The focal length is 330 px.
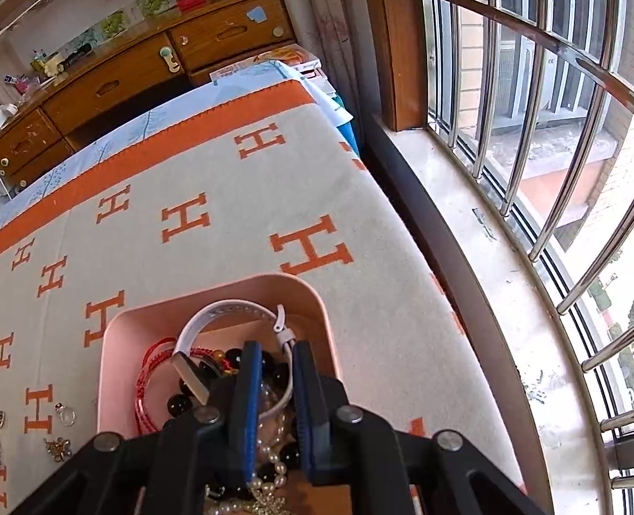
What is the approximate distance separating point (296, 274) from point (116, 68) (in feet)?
3.141

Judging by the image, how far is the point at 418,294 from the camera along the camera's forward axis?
0.191 metres

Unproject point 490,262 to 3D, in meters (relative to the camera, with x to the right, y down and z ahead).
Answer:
(0.341, 0.008, 0.578)

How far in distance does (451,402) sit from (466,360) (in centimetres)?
2.5

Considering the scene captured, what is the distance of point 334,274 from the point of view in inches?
8.24

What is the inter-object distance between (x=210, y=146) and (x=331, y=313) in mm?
234

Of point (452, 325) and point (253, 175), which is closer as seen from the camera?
point (452, 325)

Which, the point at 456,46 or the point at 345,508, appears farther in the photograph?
the point at 456,46

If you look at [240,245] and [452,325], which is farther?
[240,245]

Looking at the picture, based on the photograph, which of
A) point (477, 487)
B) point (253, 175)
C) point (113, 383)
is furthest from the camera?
point (253, 175)

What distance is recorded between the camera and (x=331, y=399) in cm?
8.7

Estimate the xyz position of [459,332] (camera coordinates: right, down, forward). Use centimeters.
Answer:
(8.2, 4.2, 17.3)

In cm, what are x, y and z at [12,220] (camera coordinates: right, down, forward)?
(-50.5, -6.8, 37.0)

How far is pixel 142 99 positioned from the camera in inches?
33.48

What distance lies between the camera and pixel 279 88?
371mm

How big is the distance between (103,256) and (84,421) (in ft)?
0.513

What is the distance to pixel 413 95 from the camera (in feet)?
2.477

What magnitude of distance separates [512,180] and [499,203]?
0.300ft

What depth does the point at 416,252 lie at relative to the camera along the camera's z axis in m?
0.208

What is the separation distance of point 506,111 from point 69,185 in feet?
4.228

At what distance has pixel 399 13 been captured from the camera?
571 millimetres

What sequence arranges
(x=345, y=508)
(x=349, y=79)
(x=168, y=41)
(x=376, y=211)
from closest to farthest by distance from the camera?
(x=345, y=508) → (x=376, y=211) → (x=168, y=41) → (x=349, y=79)

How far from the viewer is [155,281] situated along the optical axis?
23.4 centimetres
